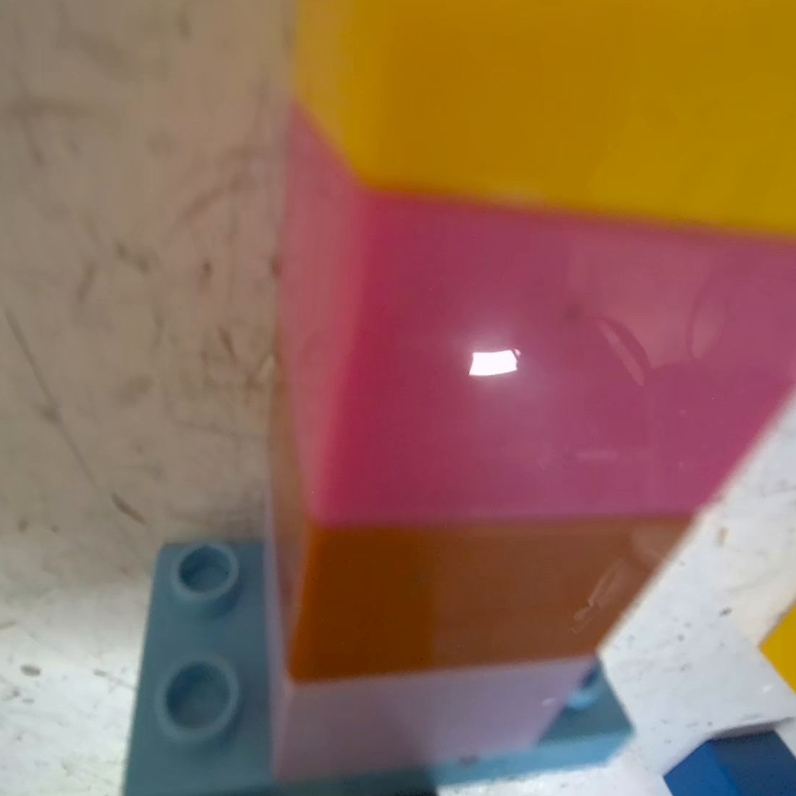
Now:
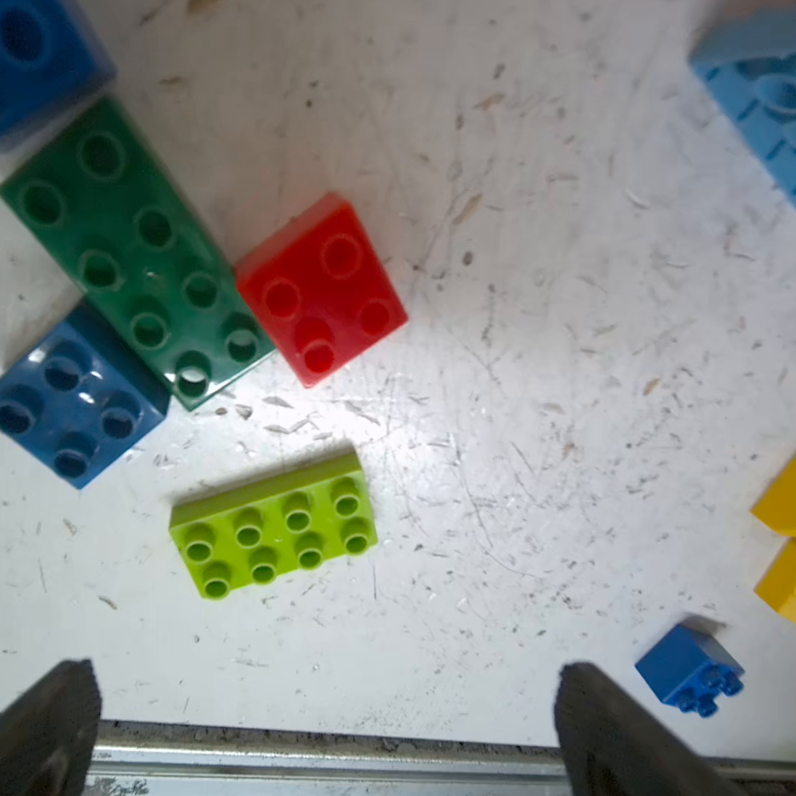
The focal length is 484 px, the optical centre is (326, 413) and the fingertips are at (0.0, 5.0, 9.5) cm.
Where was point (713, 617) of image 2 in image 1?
[762, 721]
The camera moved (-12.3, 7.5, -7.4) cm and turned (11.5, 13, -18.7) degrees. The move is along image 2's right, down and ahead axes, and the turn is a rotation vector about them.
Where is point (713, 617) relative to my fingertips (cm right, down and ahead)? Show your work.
Same point in image 1: (762, 721)
Lens distortion: small
With the camera's turn undone = (762, 721) rotated by (-11.5, -13, 18.7) degrees = (520, 935)
Shift in y = 935 − 617 = 318 px
Pixels from centre = 935 − 413 = 522 px
Depth = (focal length × move down − pixels from centre × move ahead) ÷ shift = (484 × 7.5 − 522 × (-7.4)) ÷ 318 = (3630 − (-3862.8)) ÷ 318 = 7492.8 ÷ 318 = 23.6 cm
Right of the camera ≈ 18.9 cm
Down from the camera ≈ 9.3 cm
From the fingertips = (right, down, depth) − fingertips = (18.9, 9.3, 23.6) − (0.0, 5.0, 9.5) = (18.9, 4.3, 14.1) cm
Between the fingers? no
